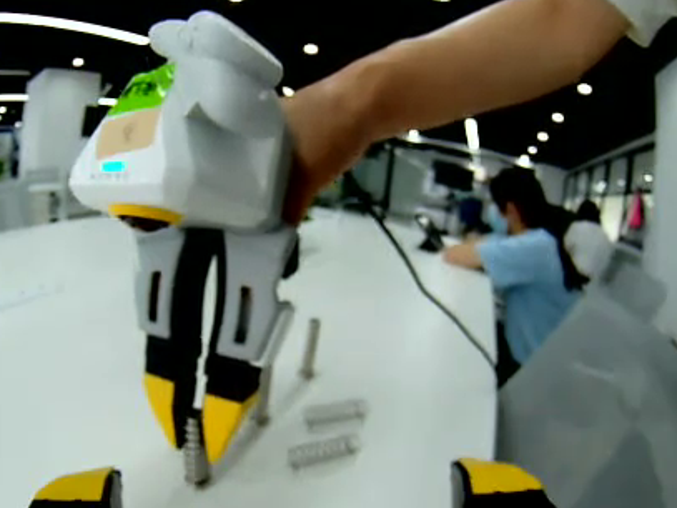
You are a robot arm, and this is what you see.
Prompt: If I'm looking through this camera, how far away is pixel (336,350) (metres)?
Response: 0.390m

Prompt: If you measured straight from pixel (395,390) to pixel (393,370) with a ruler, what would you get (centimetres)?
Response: 3.9cm

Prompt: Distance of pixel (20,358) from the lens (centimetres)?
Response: 22.7cm

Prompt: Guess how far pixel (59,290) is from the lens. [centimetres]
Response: 39.4cm

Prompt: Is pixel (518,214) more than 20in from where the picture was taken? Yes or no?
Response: Yes

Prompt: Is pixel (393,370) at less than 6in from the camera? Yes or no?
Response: No

